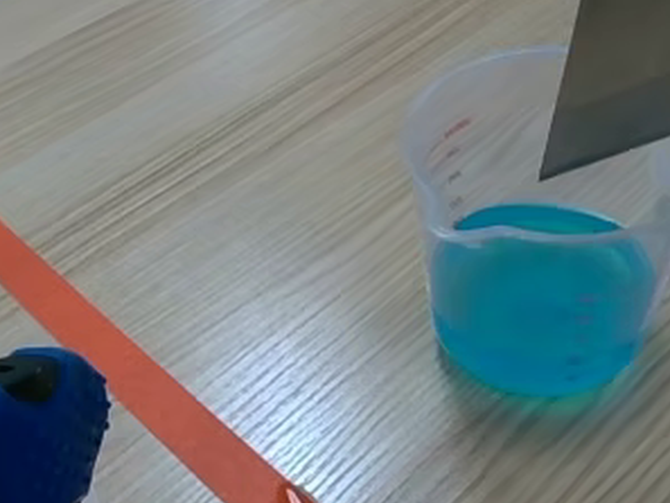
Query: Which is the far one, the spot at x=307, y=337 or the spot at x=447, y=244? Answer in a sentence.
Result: Comparing the spot at x=307, y=337 with the spot at x=447, y=244, the object at greater depth is the spot at x=307, y=337.
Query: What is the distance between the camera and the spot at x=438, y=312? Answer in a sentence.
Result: In this image, the depth of the spot at x=438, y=312 is roughly 302 mm.
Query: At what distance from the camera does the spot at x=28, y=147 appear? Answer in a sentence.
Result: The range from the camera to the spot at x=28, y=147 is 431 mm.
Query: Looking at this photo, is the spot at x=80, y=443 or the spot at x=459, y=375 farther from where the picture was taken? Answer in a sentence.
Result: Between the spot at x=459, y=375 and the spot at x=80, y=443, the one that lies farther from the camera is the spot at x=459, y=375.
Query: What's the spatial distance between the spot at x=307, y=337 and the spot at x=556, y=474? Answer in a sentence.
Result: The real-world distance between the spot at x=307, y=337 and the spot at x=556, y=474 is approximately 104 mm.
